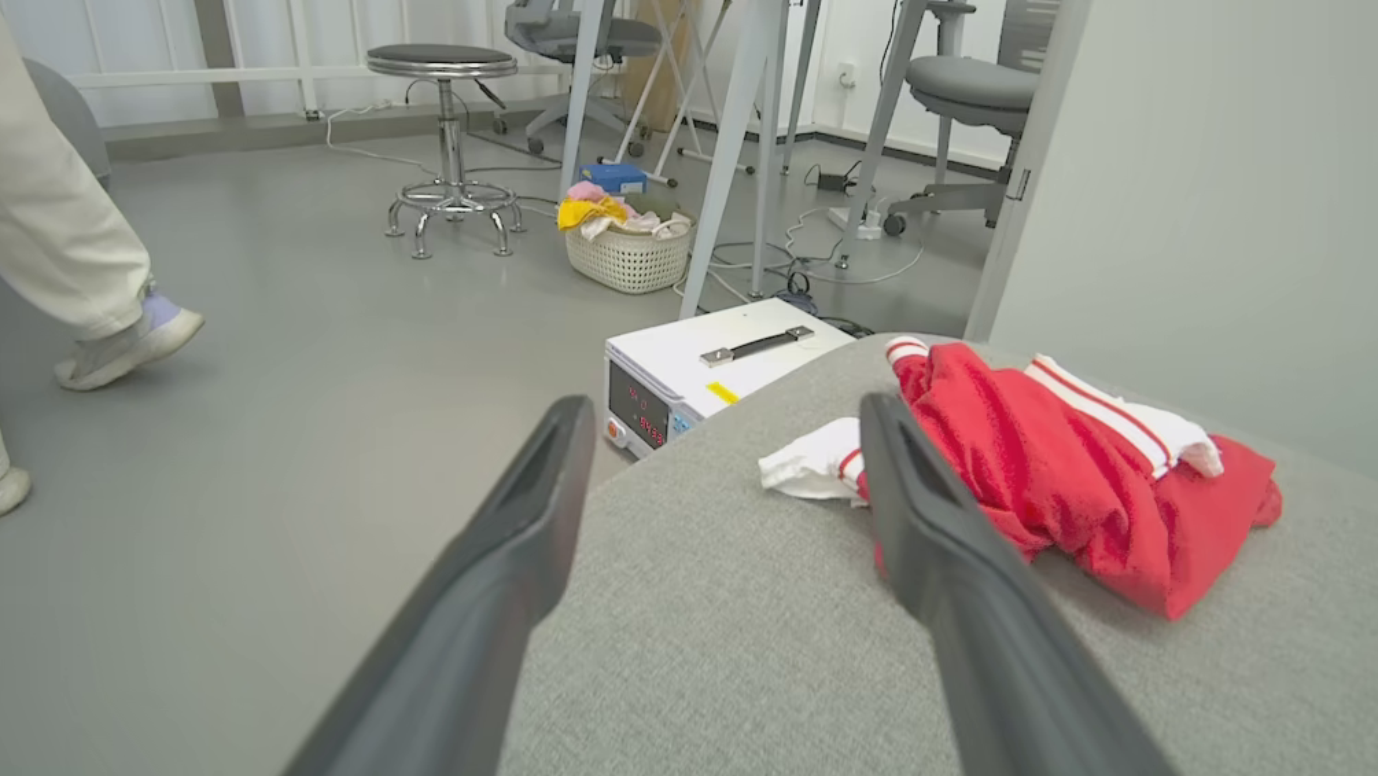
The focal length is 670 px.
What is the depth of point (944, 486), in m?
0.085
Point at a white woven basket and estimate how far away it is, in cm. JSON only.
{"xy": [633, 263], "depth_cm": 142.5}
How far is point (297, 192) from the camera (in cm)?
207.9
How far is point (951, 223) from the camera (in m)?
2.301
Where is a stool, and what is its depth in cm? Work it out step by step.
Pixel: (444, 63)
Opposite edges: (441, 44), (446, 219)
Apparent span = √((446 − 441)² + (219 − 44)²) = 175 px
Actual span ≈ 39.7 cm
Distance from the camera = focal length × actual span / apparent span = 670 × 39.7 / 175 = 152.0 cm
